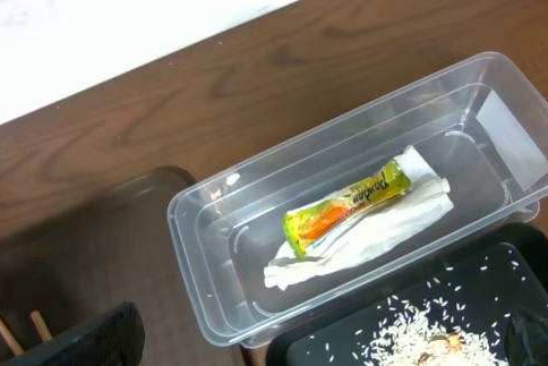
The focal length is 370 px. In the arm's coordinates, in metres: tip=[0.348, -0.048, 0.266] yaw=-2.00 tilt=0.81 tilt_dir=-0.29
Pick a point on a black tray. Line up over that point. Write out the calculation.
Black tray: at (530, 284)
Spot straight below the gripper: (362, 344)
Error right in the picture ≈ 0.159 m
Error up in the picture ≈ 0.053 m
Picture right, in the arm's axes = (cos(yaw), sin(yaw)) = (cos(-2.00), sin(-2.00)) = (-0.416, -0.909)
Picture up, in the arm's axes = (-sin(yaw), cos(yaw)) = (0.909, -0.416)
Move = error right · picture right + error up · picture up = 0.159 · (-0.416, -0.909) + 0.053 · (0.909, -0.416) = (-0.018, -0.167) m
Goal = tip + move = (0.348, -0.048) + (-0.018, -0.167) = (0.330, -0.215) m
Length of the move = √((-0.018)² + (-0.167)²) = 0.168 m
Already lined up (within 0.02 m)? 0.168 ≥ 0.02, so no
